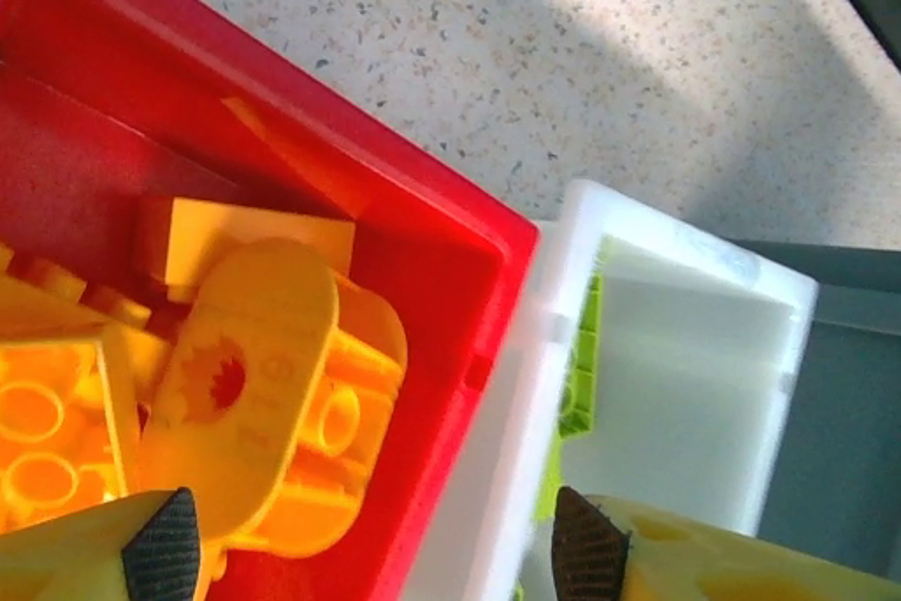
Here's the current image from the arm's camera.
Query: To centre the grey bin at (849, 489), which direction would be counterproductive to pan, right or left? Return JSON.
Result: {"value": "left"}
Query: If this photo were printed on thin paper and viewed from the printed side, on which side would the grey bin at (849, 489) be: right or left? Return JSON.
Result: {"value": "right"}
